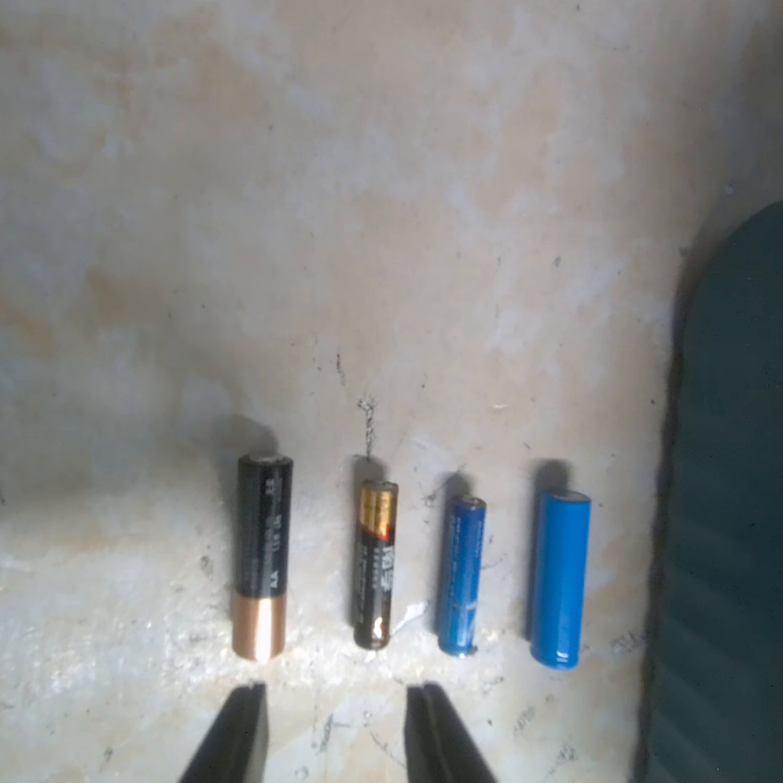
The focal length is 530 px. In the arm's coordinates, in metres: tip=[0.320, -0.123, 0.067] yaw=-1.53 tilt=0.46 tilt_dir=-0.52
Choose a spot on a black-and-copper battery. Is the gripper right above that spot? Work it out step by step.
Black-and-copper battery: pixel (261, 578)
Going straight down, the gripper lands at: (304, 588)
Error right in the image ≈ -0.013 m
Error up in the image ≈ 0.009 m
Image right, in the arm's axes = (cos(yaw), sin(yaw)) = (cos(-1.53), sin(-1.53)) = (0.041, -0.999)
Image up, in the arm's axes = (-sin(yaw), cos(yaw)) = (0.999, 0.041)
Move = error right × image right + error up × image up = -0.013 × (0.041, -0.999) + 0.009 × (0.999, 0.041) = (0.008, 0.013) m
Target = tip + move = (0.320, -0.123) + (0.008, 0.013) = (0.328, -0.110) m
Length of the move = √(0.008² + 0.013²) = 0.015 m
Lined up (within 0.02 m)? 0.015 < 0.02, so yes
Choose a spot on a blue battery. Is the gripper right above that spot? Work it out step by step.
Blue battery: pixel (565, 505)
Going straight down, the gripper lands at: (304, 588)
Error right in the image ≈ 0.073 m
Error up in the image ≈ 0.020 m
Image right, in the arm's axes = (cos(yaw), sin(yaw)) = (cos(-1.53), sin(-1.53)) = (0.041, -0.999)
Image up, in the arm's axes = (-sin(yaw), cos(yaw)) = (0.999, 0.041)
Move = error right × image right + error up × image up = 0.073 × (0.041, -0.999) + 0.020 × (0.999, 0.041) = (0.023, -0.072) m
Target = tip + move = (0.320, -0.123) + (0.023, -0.072) = (0.343, -0.195) m
Length of the move = √(0.023² + (-0.072)²) = 0.076 m
Lined up (within 0.02 m)? 0.076 ≥ 0.02, so no
